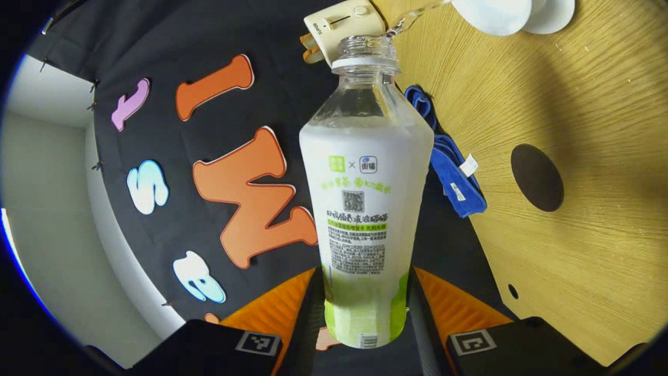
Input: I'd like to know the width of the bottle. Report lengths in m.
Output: around 0.050 m
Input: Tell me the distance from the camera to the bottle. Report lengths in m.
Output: around 0.088 m
